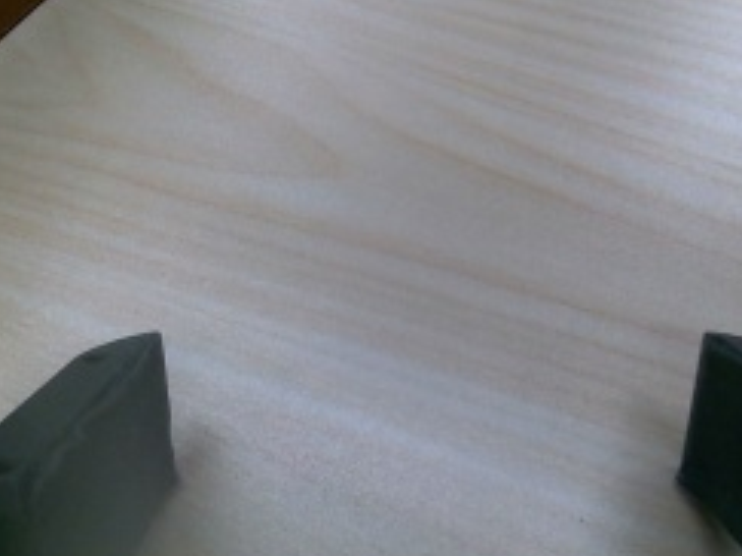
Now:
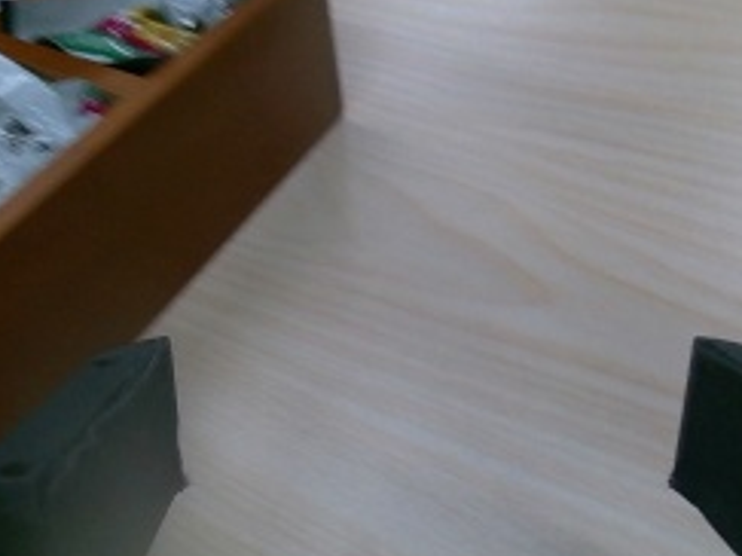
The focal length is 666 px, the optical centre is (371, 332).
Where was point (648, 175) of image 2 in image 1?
[474, 19]
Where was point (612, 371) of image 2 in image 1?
[412, 255]
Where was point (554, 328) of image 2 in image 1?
[344, 205]
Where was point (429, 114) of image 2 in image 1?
out of view
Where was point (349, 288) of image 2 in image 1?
[84, 164]
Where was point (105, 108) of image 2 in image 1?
out of view
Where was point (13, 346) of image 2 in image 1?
out of view
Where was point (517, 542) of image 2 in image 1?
[275, 480]
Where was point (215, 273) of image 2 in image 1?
out of view
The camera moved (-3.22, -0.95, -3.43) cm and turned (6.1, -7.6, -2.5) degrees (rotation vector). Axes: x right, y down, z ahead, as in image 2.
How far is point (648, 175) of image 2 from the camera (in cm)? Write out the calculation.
In image 1: (474, 19)
Lens distortion: small
With the camera's turn undone = (474, 19) rotated by (-6.1, 7.6, 2.5) degrees = (572, 100)
Shift in x = 572 - 648 = -76 px
Pixels from centre = 572 - 371 = 201 px
Depth = (focal length · move right - pixels from centre · move ahead) / shift = (666 · (-3.22) - 201 · (-3.43)) / (-76) = (-2144.52 - (-689.43)) / (-76) = -1455.09 / (-76) = 19.1 cm
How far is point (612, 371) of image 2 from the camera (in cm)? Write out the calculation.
In image 1: (412, 255)
Lens distortion: small
With the camera's turn undone = (412, 255) rotated by (-6.1, 7.6, 2.5) degrees = (503, 329)
Shift in x = 503 - 612 = -109 px
Pixels from centre = 503 - 371 = 132 px
Depth = (focal length · move right - pixels from centre · move ahead) / shift = (666 · (-3.22) - 132 · (-3.43)) / (-109) = (-2144.52 - (-452.76)) / (-109) = -1691.76 / (-109) = 15.5 cm
